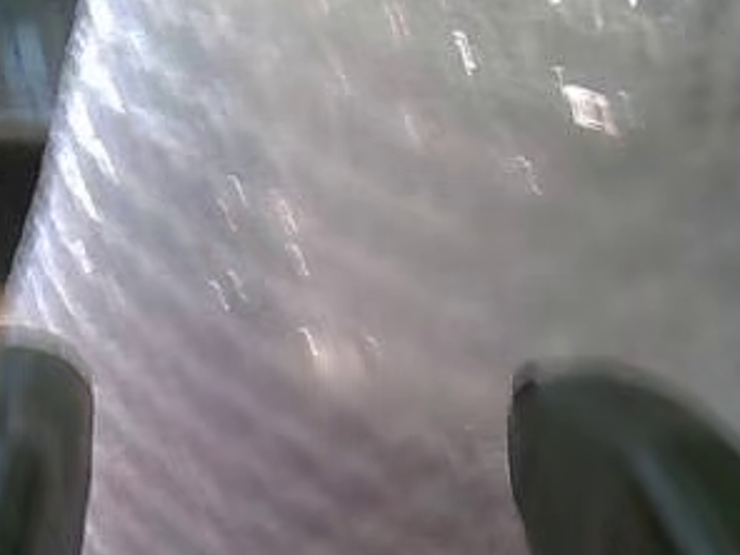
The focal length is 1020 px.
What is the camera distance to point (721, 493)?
0.246 ft

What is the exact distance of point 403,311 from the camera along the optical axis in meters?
0.14

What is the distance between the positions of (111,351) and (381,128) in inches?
2.09

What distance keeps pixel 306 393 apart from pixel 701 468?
7.4cm

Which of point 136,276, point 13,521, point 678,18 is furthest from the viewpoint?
point 136,276

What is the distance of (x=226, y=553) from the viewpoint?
0.16 meters

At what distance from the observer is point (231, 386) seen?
0.476 feet

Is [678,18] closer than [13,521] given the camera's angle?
No

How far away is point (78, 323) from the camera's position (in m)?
0.15

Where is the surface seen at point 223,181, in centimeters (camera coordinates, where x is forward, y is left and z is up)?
(13.6, 1.9, 1.3)

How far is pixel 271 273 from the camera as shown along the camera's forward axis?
0.455 ft

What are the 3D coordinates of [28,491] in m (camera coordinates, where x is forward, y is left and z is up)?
(0.067, 0.023, -0.015)

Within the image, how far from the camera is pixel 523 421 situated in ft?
0.33

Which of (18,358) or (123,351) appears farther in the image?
(123,351)

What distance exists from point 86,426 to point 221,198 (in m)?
0.06

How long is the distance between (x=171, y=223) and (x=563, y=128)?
0.05 meters

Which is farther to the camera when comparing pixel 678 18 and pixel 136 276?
pixel 136 276

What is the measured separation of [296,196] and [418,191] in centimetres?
1.7

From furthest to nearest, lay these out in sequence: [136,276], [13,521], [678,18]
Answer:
[136,276]
[678,18]
[13,521]

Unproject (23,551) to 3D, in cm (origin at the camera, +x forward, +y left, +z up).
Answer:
(6.4, 2.3, -1.8)

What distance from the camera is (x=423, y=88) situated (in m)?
0.12

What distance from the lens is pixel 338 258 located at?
136mm
